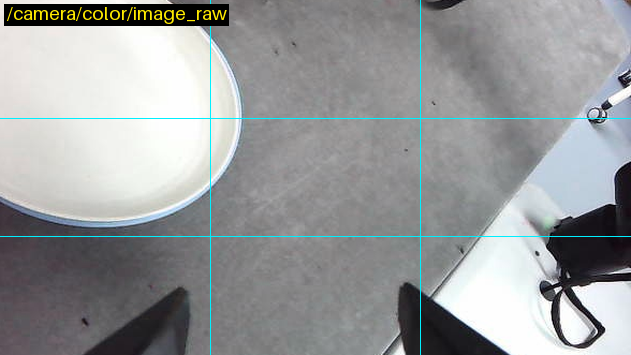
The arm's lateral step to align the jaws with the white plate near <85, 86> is 0.14 metres left.
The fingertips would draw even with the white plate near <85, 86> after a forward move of 0.21 metres.
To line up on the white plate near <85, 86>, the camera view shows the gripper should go up.
